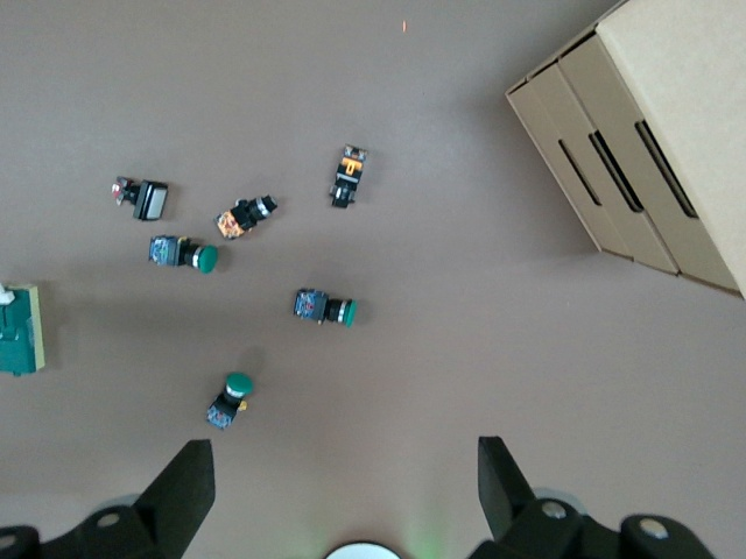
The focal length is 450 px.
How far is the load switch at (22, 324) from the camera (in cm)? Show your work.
True size ~ 12.4 cm
Edges: (22, 285), (22, 374)
Size in pixels = 374 - 285 = 89 px
Depth = focal length * true size / size in pixels = 450 * 12.4 / 89 = 62.7 cm
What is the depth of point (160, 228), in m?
0.602
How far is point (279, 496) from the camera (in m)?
0.691
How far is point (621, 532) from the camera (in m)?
0.098
